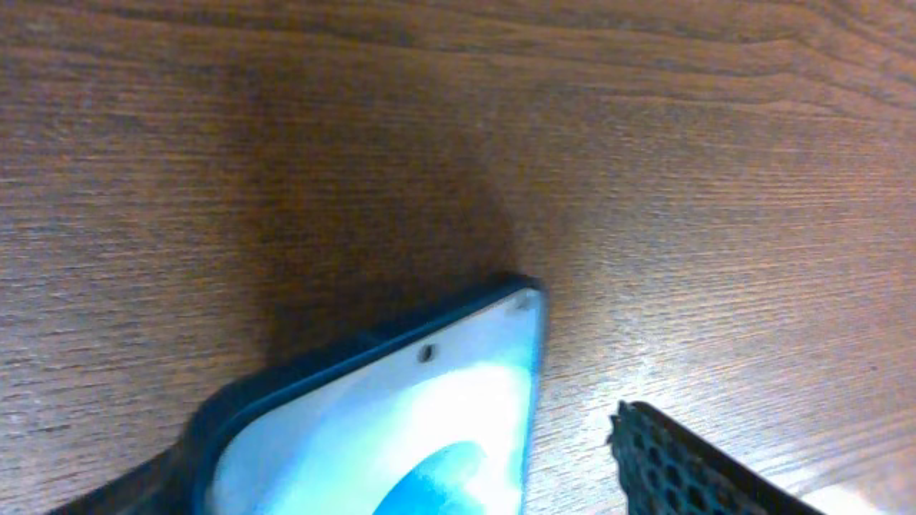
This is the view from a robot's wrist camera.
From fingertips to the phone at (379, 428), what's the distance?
I'd put it at 1.6 cm.
